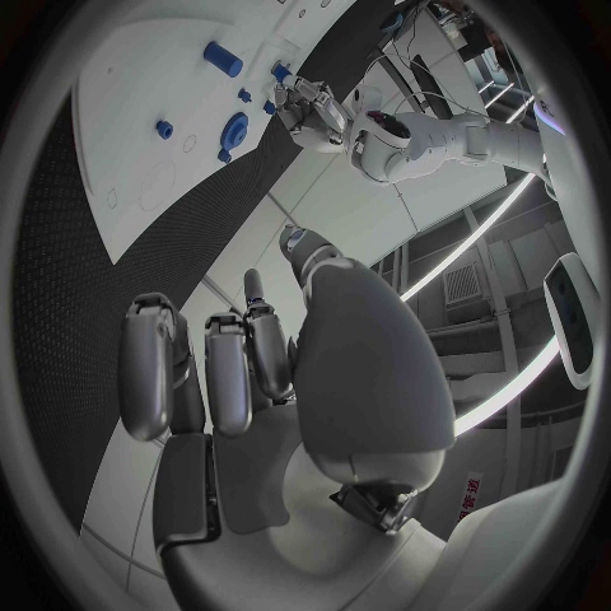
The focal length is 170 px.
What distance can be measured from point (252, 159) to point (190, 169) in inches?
12.00

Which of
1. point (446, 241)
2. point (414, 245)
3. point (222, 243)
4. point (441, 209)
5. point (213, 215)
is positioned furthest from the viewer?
point (414, 245)

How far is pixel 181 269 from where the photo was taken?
1.533 ft

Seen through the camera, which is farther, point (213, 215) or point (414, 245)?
point (414, 245)

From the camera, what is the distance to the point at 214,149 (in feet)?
0.750

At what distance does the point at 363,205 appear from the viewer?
4.928ft

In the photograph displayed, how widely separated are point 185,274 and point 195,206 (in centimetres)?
29.2

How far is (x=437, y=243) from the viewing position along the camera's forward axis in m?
3.193

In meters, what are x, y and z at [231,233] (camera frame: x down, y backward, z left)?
(-0.302, -0.839, 0.365)

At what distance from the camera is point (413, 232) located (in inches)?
57.15

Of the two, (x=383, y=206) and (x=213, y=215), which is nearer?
(x=213, y=215)

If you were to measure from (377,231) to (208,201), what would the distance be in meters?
1.627

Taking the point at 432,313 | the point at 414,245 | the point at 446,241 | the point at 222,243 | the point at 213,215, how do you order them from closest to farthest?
1. the point at 213,215
2. the point at 222,243
3. the point at 432,313
4. the point at 446,241
5. the point at 414,245

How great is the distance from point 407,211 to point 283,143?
1380 mm

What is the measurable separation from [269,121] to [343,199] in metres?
1.369

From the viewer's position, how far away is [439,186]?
113.9 cm

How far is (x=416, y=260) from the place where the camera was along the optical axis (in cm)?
355.2

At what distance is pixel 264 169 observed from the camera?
2.102ft

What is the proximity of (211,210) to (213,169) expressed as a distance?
170 millimetres

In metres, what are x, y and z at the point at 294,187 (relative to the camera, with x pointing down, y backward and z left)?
(-0.939, -1.578, 0.057)

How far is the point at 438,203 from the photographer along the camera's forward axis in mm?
1227

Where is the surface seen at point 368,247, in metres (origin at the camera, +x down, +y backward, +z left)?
(-0.481, -1.689, -0.713)

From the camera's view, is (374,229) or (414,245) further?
(414,245)
